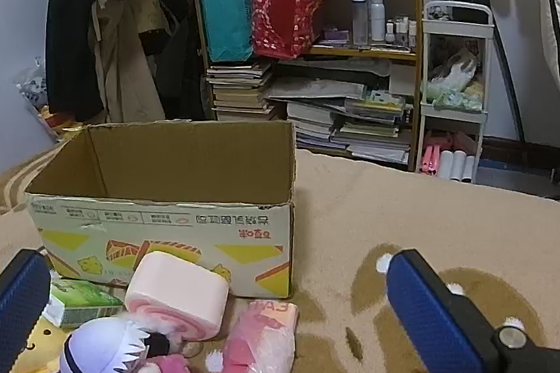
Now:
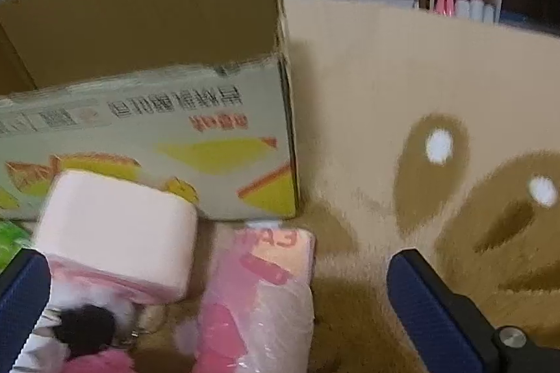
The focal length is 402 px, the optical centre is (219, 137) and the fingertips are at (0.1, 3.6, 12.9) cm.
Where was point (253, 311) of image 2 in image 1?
[260, 341]
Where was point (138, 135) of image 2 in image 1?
[206, 235]
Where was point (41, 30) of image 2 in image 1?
[123, 154]
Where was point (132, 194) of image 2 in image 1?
[193, 270]
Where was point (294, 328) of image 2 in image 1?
[284, 353]
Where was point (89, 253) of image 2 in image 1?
[168, 298]
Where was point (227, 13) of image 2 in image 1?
[257, 167]
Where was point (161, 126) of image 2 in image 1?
[221, 232]
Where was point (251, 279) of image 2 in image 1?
[259, 325]
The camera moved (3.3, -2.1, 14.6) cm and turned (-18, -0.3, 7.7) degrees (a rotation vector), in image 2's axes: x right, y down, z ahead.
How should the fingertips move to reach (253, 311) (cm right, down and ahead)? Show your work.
Same point in image 1: (260, 341)
Lens distortion: too large to triangulate
Estimated depth ~ 17.2 cm
Right of the camera ~ 1.5 cm
Down from the camera ~ 8.0 cm
From the fingertips = (right, down, depth) - fingertips = (1.5, 8.0, 17.2) - (0.1, 3.6, 12.9) = (1.4, 4.4, 4.3) cm
Between the fingers? no
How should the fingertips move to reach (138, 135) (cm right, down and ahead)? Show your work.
Same point in image 1: (206, 235)
Lens distortion: small
With the camera's turn undone = (206, 235) rotated by (18, 0.3, -7.7) degrees = (213, 108)
Parallax in x = 213 - 138 = 75 px
Pixels from centre = 213 - 219 = -6 px
Depth = (focal length * move right - pixels from centre * move ahead) / parallax = (402 * 3.3 - (-6) * 14.6) / 75 = (1326.6 - (-87.6)) / 75 = 1414.2 / 75 = 18.9 cm
Right of the camera = (x - centre x) * depth / focal length = (138 - 219) * 18.9 / 402 = -3.8 cm
Down from the camera = (y - centre y) * depth / focal length = (135 - 137) * 18.9 / 402 = -0.1 cm
From the fingertips = (right, down, depth) - fingertips = (-3.8, -0.1, 18.9) - (0.1, 3.6, 12.9) = (-3.9, -3.7, 6.0) cm
Between the fingers? no
